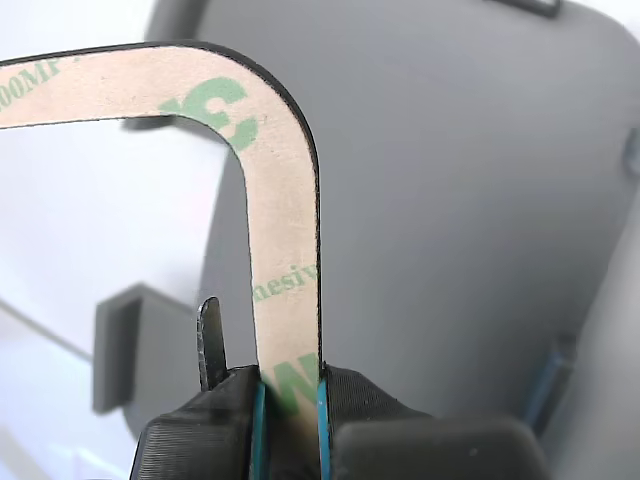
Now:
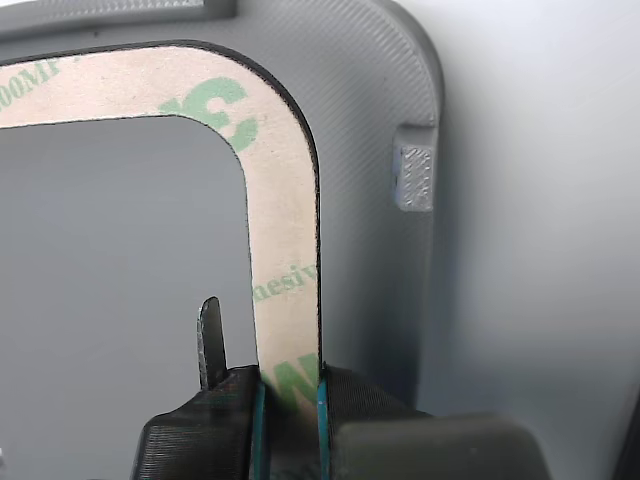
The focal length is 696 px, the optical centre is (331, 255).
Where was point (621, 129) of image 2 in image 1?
out of view
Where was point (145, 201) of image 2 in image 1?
[440, 116]
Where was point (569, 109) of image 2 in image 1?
out of view
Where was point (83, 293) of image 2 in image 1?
[358, 171]
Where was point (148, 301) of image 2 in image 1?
[412, 191]
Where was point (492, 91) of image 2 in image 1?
out of view
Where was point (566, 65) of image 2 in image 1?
out of view
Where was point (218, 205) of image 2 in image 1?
[495, 136]
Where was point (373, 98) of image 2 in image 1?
[621, 99]
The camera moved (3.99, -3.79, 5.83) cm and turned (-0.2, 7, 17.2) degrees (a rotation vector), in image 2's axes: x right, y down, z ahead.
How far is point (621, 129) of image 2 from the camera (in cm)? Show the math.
In image 1: out of view, so can't triangulate
Depth ≈ 18.2 cm
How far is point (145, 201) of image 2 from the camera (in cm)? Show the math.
In image 1: (440, 116)
Lens distortion: too large to triangulate
Depth ≈ 16.5 cm
